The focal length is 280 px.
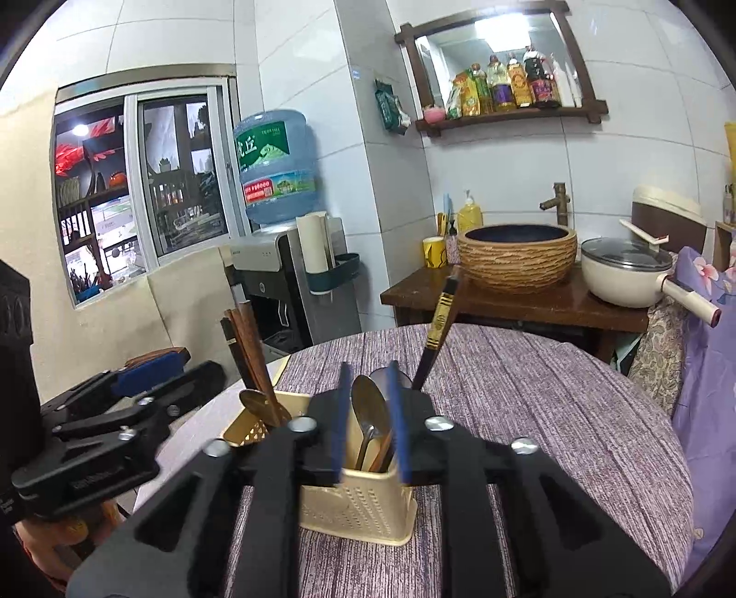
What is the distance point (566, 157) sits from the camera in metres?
0.731

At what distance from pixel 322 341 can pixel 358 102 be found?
80.2 cm

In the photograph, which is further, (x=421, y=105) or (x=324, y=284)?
(x=421, y=105)

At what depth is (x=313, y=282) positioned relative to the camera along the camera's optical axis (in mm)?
829

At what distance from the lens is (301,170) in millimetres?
830

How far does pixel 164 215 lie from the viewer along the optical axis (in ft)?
2.693

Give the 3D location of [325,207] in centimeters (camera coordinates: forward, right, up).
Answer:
(98.5, -15.2, 32.7)

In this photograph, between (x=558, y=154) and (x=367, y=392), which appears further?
(x=558, y=154)

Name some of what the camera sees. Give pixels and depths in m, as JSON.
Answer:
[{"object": "purple woven tablecloth", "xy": [529, 414], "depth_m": 0.320}]

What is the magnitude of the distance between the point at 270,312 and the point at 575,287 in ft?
3.318

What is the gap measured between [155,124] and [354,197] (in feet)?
2.805

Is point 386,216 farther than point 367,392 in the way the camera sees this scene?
Yes

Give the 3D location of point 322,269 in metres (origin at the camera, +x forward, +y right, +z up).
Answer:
(0.807, -0.132, 0.082)

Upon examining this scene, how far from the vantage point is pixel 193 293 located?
878 mm

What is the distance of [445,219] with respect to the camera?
106.8cm

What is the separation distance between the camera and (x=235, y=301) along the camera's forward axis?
1016mm

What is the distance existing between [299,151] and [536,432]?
940mm

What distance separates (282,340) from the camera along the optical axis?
104.9 centimetres
